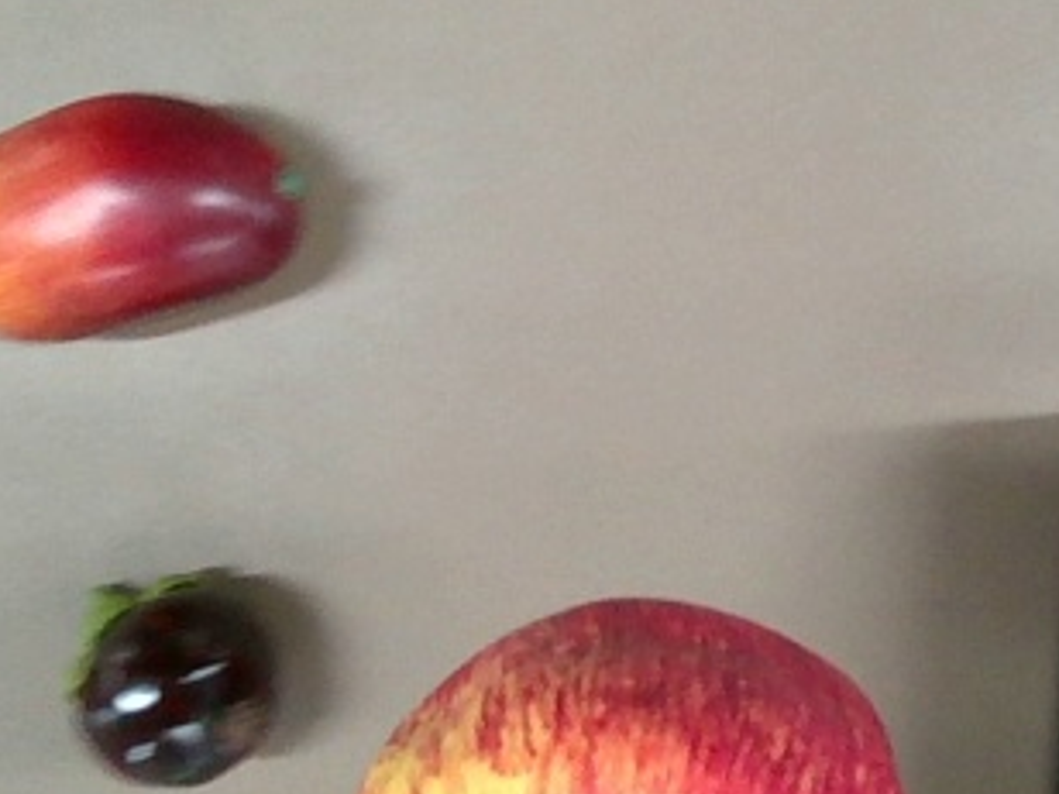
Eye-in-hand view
camera depth of the small dark fruit:
15 inches
width across the small dark fruit:
2 inches
